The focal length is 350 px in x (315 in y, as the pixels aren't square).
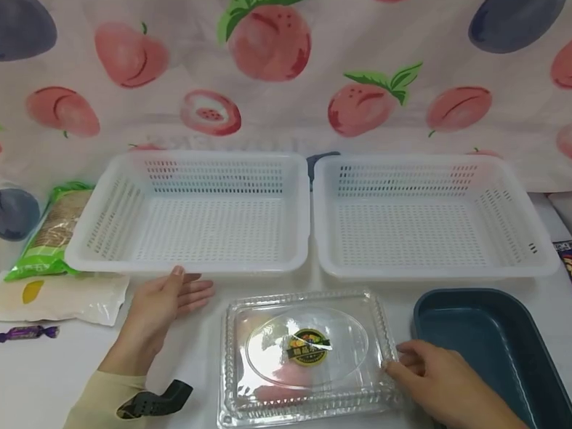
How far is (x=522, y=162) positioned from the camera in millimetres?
622

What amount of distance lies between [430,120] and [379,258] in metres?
0.269

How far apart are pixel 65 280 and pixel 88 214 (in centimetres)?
13.3

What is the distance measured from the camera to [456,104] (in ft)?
1.759

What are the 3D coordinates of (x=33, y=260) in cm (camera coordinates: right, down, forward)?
(-41.4, 8.5, 59.5)

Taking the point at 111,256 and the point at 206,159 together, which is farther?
the point at 206,159

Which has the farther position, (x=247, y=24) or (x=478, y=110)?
(x=478, y=110)

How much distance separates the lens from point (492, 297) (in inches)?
19.31

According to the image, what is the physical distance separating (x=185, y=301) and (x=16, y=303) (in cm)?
28.6

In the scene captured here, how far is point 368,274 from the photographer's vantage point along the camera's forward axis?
0.582 m

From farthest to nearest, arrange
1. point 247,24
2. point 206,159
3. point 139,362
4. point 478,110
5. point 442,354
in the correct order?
point 206,159
point 478,110
point 247,24
point 139,362
point 442,354

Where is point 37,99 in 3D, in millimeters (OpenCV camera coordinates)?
(-361, -185, 541)

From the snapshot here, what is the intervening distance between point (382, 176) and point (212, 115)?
32.0 cm

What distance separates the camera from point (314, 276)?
1.935 ft

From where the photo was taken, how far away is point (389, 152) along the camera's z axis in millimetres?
627

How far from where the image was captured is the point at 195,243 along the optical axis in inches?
25.19

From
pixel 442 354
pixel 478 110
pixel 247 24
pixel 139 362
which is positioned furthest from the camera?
pixel 478 110

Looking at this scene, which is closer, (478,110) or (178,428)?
(178,428)

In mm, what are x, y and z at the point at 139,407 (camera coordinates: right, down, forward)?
(-163, 238, 388)

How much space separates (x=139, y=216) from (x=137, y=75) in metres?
0.285

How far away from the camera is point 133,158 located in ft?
2.145

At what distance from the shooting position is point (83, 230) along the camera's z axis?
0.547 metres

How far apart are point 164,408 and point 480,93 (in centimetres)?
62.8
